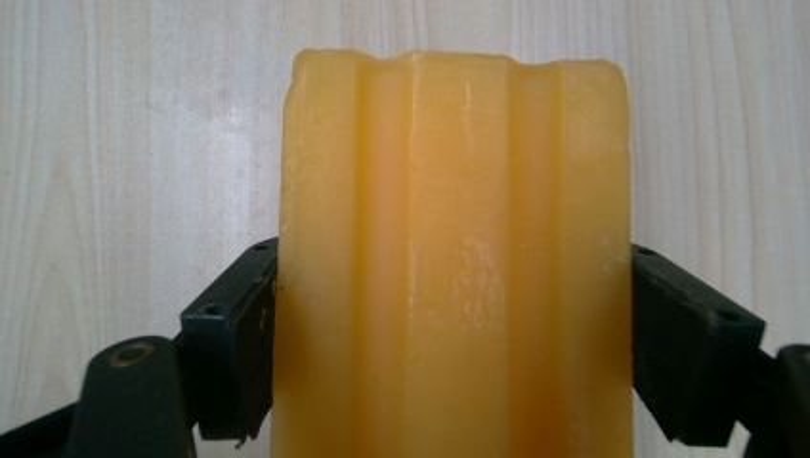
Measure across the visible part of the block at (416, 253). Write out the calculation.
Physical size ≈ 6.6 cm
Endpoints: (279, 253), (629, 253)
Apparent size = 629 - 279 = 350 px
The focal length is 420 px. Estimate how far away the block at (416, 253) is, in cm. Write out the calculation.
Distance from the camera = focal length × physical size / apparent size = 420 × 6.6 / 350 = 7.9 cm
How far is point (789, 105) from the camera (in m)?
0.19
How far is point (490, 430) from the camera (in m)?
0.07
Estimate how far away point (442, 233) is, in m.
0.07
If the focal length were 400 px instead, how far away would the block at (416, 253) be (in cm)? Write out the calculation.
Distance from the camera = focal length × physical size / apparent size = 400 × 6.6 / 350 = 7.5 cm
